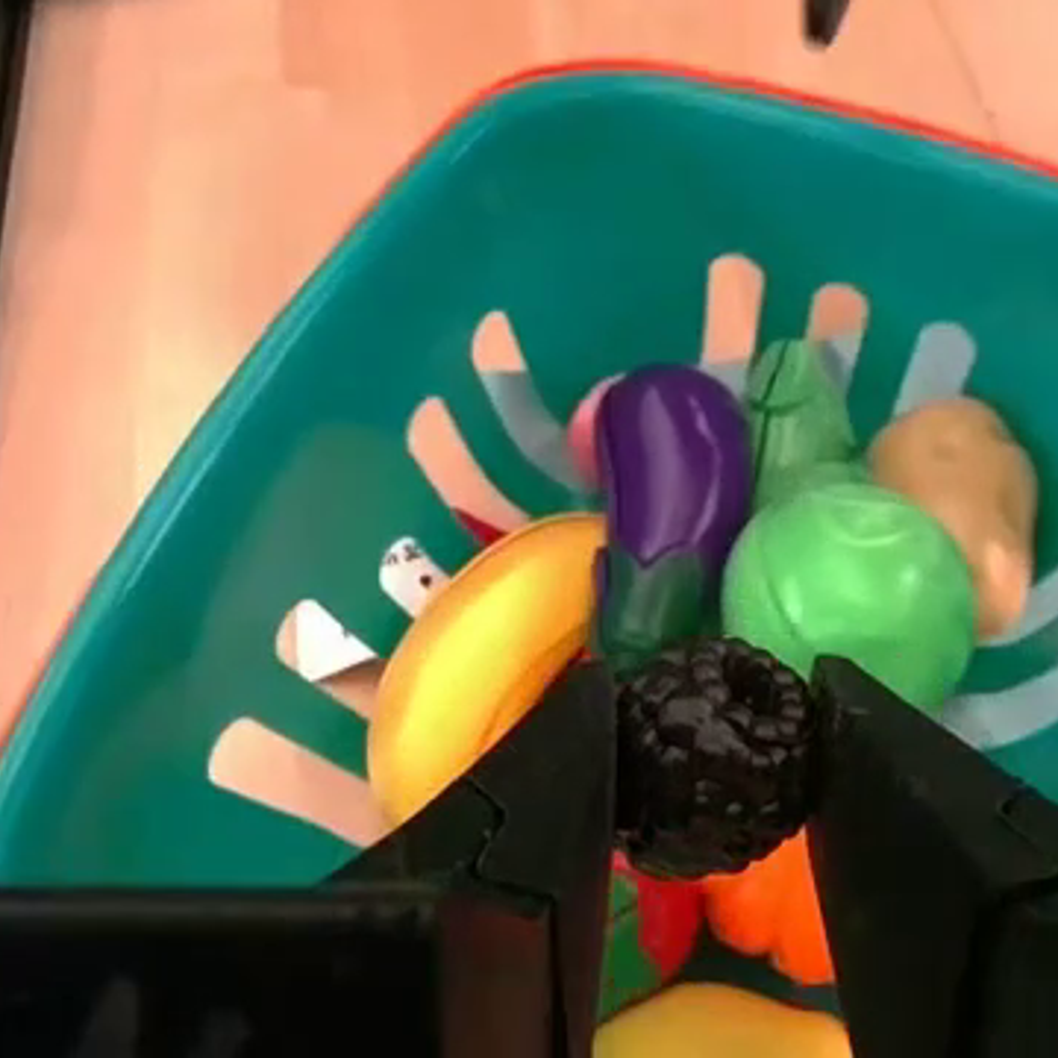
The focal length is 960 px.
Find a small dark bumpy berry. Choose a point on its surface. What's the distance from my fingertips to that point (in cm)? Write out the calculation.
Where the fingertips would meet: at (711, 707), depth ≈ 11.0 cm
Small dark bumpy berry: at (715, 709), depth ≈ 9.4 cm
Ahead = object depth − fingertip depth = 9.4 − 11.0 = -1.6 cm
Right of the fingertips ≈ -0.1 cm
Down from the fingertips ≈ -0.2 cm
Distance = √(ahead² + right² + down²) = √((-1.6)² + (-0.1)² + (-0.2)²) = 1.6 cm
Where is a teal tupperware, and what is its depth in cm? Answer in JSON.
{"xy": [609, 174], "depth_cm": 20.7}
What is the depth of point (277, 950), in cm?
3.5
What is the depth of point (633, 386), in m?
0.22
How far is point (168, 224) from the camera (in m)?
0.32
